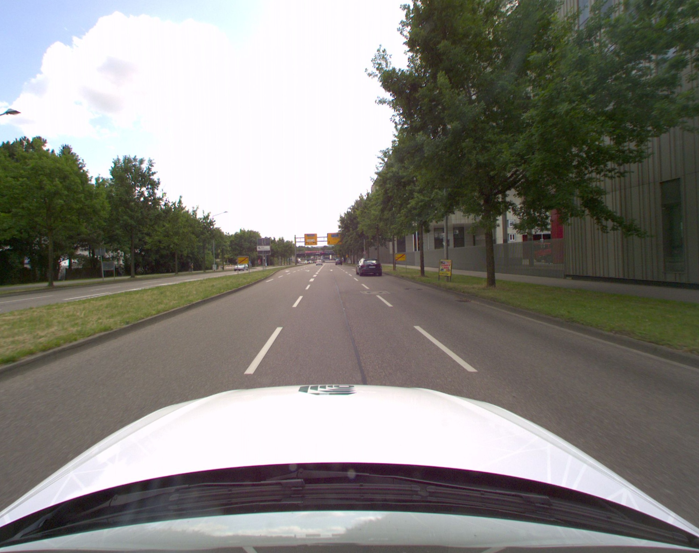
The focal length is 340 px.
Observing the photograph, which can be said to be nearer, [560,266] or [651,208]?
[651,208]

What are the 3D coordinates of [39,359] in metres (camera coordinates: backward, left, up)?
(-4.56, 4.45, -1.18)

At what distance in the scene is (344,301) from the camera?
11572 millimetres

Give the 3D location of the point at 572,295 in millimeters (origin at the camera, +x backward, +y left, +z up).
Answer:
(-12143, -7373, -583)

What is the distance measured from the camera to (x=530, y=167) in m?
8.99

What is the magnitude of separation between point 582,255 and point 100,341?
68.8ft

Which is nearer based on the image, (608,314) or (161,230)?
(608,314)

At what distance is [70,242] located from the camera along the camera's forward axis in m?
35.0

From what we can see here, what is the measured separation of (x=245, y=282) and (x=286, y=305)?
8.56 metres

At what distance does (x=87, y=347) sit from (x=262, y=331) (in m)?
3.01

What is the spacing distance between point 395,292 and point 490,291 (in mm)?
3532

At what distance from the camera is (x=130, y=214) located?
95.7 ft

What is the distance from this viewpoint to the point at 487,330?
7155 millimetres

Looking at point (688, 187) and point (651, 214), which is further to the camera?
point (651, 214)

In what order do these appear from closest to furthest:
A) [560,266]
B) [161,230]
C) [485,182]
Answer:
[485,182]
[560,266]
[161,230]

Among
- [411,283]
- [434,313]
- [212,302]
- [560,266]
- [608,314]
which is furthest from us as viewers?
[560,266]

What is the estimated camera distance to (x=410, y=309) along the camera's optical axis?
987 centimetres

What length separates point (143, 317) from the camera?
7.53 m

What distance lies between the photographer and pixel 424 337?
22.0 feet

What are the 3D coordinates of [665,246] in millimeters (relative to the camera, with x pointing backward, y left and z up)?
(-14329, -12222, 1203)

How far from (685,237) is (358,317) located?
1322cm

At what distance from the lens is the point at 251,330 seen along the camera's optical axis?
6.95 meters

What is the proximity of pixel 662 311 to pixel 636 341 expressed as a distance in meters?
3.53
